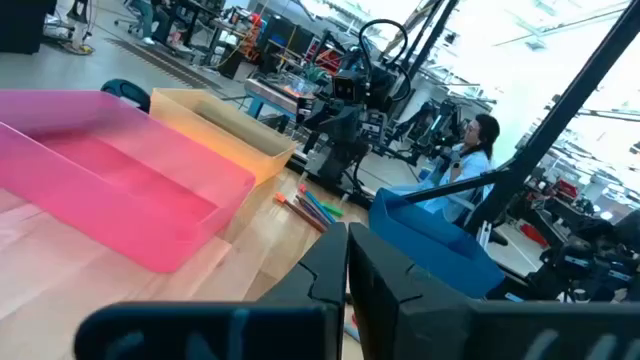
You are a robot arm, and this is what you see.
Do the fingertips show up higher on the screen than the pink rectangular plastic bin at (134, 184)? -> no
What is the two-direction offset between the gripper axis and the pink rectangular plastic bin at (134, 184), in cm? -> 24.8 to the left; 8.5 down
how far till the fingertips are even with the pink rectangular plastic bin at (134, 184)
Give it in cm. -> 28.4
